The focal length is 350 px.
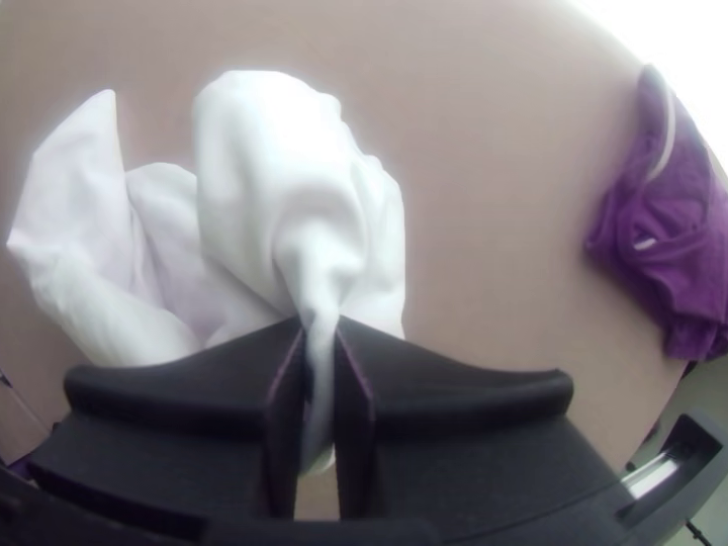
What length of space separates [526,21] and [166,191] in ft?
1.116

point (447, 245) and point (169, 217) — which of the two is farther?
point (447, 245)

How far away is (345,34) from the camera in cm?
23.1

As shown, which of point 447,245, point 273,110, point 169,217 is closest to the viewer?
point 273,110

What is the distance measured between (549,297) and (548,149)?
12.1 cm

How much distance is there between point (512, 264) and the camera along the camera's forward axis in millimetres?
257

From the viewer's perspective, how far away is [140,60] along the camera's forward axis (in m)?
0.228

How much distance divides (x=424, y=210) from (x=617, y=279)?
0.201 meters

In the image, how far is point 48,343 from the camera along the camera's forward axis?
0.865ft

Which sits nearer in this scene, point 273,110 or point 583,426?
point 273,110

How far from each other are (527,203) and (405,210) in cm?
10.0

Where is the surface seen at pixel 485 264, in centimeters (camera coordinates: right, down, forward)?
(9.4, -0.5, 25.6)

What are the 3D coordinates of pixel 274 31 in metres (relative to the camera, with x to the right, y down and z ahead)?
(-0.070, -0.198, 0.230)

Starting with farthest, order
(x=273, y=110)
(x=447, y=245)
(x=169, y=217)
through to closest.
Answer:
1. (x=447, y=245)
2. (x=169, y=217)
3. (x=273, y=110)

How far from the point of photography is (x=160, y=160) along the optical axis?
242 millimetres

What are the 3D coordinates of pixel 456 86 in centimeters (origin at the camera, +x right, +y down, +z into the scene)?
(7.7, -14.3, 23.8)

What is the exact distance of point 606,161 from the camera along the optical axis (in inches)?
9.71

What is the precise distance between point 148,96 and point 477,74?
0.286 metres

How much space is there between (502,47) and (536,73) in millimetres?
37

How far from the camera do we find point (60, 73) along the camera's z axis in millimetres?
224

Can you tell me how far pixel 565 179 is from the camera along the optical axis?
0.815ft

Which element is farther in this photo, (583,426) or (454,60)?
(583,426)

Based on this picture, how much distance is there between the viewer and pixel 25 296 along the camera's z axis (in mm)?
257
